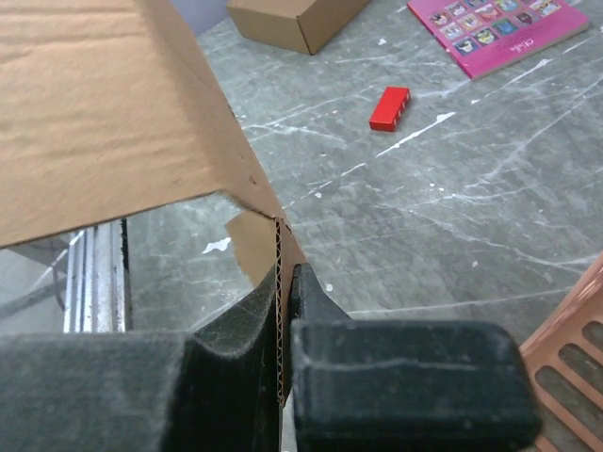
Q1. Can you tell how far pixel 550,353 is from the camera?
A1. 262 millimetres

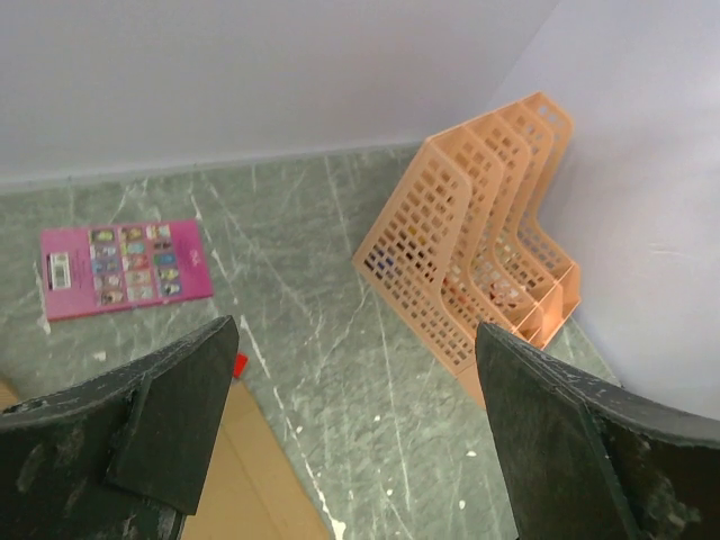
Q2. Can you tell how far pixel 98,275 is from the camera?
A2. 574 millimetres

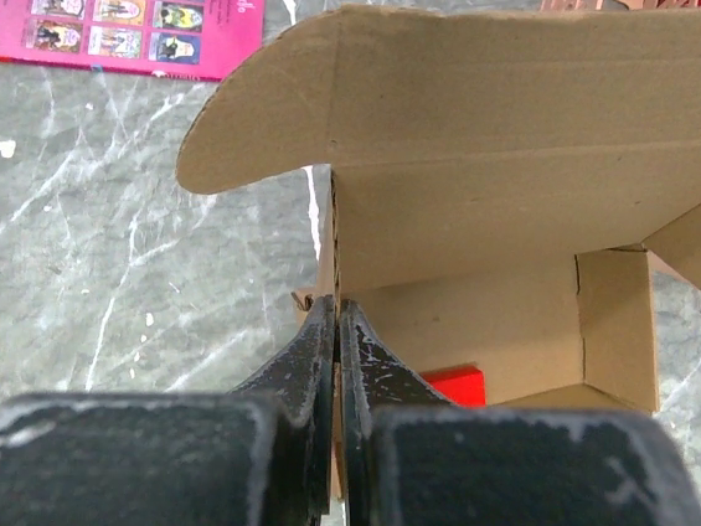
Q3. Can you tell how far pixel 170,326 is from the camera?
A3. 275 millimetres

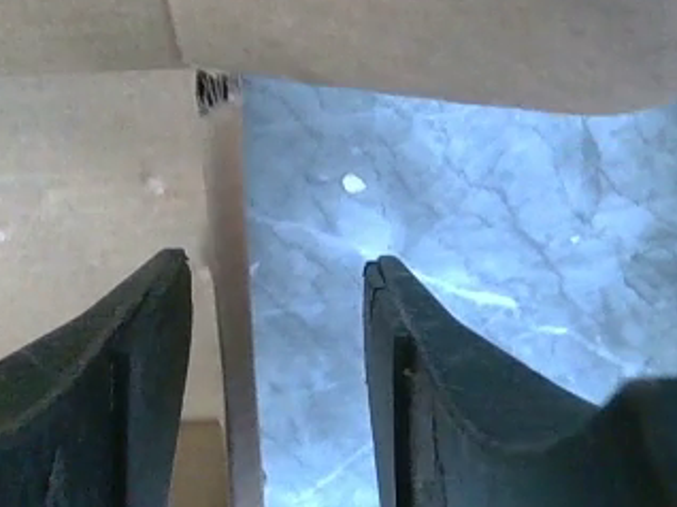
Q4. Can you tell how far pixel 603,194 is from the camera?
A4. 173 millimetres

